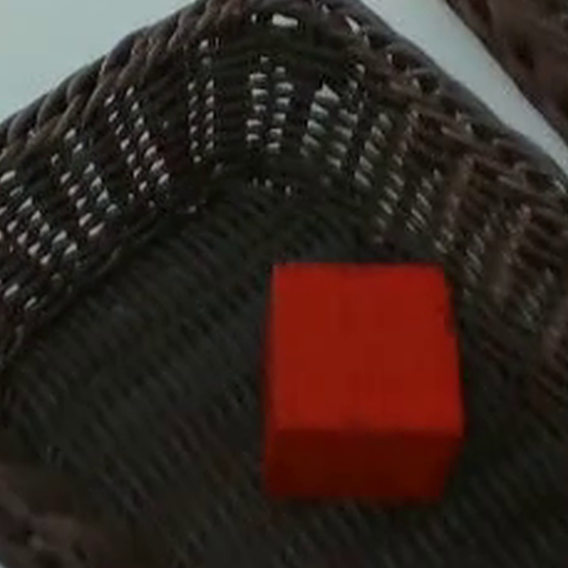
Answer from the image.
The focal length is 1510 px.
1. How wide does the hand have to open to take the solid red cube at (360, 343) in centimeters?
I'd estimate 5.1 centimetres.
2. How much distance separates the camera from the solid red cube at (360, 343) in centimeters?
40.3 centimetres or so.
